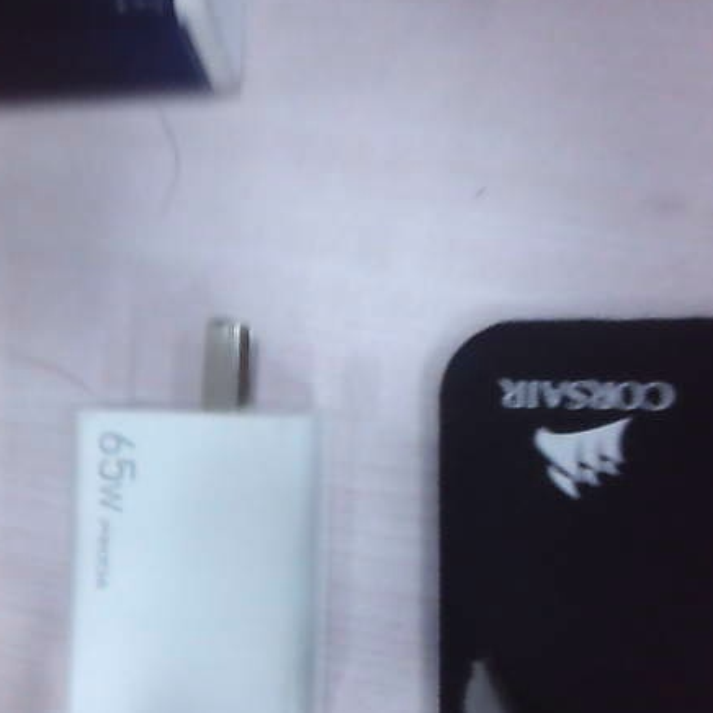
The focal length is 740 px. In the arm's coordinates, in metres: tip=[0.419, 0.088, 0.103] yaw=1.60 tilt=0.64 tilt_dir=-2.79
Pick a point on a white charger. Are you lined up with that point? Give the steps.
White charger: pixel (195, 555)
Spot straight below the gripper: (250, 599)
Offset right in the picture ≈ -0.010 m
Offset up in the picture ≈ 0.007 m
Picture right, in the arm's axes = (cos(yaw), sin(yaw)) = (cos(1.60), sin(1.60)) = (-0.029, 1.000)
Picture up, in the arm's axes = (-sin(yaw), cos(yaw)) = (-1.000, -0.029)
Move = offset right × picture right + offset up × picture up = -0.010 × (-0.029, 1.000) + 0.007 × (-1.000, -0.029) = (-0.007, -0.010) m
Goal = tip + move = (0.419, 0.088) + (-0.007, -0.010) = (0.412, 0.078) m
Length of the move = √((-0.007)² + (-0.010)²) = 0.012 m
Lined up (within 0.02 m)? 0.012 < 0.02, so yes
